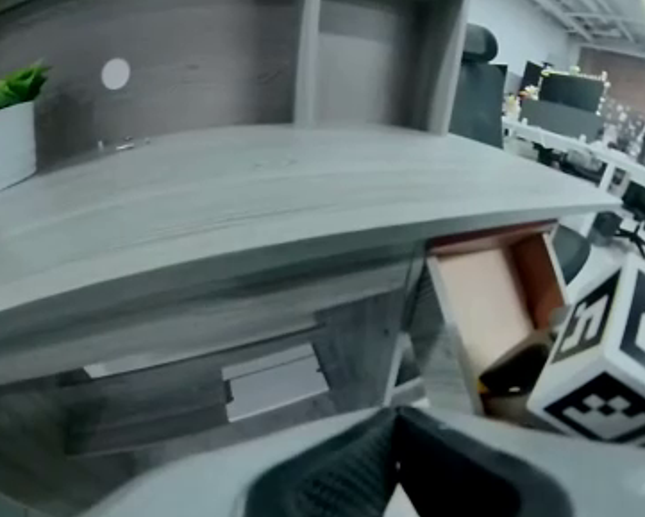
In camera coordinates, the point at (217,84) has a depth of 41 cm.
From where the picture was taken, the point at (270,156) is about 22 cm away.
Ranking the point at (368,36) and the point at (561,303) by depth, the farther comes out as the point at (368,36).
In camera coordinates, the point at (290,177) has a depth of 17 cm.
